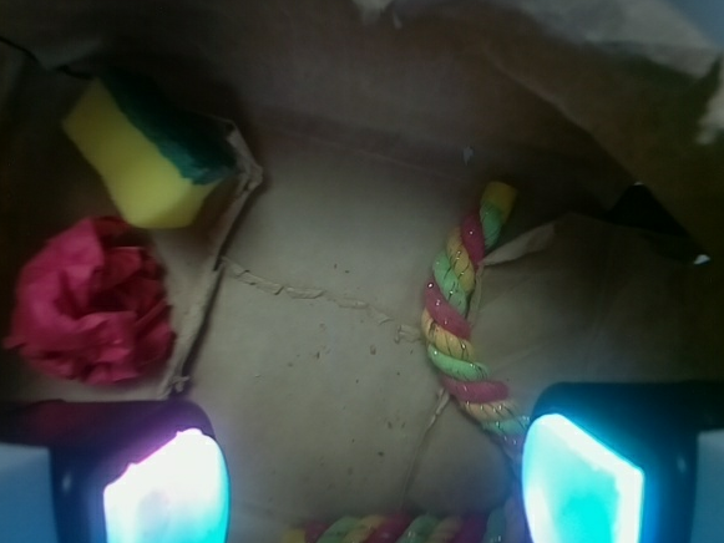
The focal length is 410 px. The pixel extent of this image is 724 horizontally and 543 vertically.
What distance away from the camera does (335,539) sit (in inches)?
6.38

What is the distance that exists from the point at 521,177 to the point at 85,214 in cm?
18.8

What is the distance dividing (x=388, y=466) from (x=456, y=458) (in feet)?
0.096

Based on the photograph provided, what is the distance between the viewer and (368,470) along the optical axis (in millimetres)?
168

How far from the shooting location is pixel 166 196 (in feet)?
0.418

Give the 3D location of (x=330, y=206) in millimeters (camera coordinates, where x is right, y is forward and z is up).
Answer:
(-13, 177, 28)

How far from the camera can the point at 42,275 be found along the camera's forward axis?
0.128 meters

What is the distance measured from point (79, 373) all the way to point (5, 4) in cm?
13.5

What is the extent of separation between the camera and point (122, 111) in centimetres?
13.2

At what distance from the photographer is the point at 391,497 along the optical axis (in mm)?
167

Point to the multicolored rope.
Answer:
(457, 319)

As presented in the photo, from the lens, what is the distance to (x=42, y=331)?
0.123 meters

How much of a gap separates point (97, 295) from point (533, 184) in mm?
172

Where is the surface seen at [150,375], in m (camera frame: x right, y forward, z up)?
(-0.086, 0.161, -0.042)

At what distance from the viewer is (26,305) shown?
124 millimetres
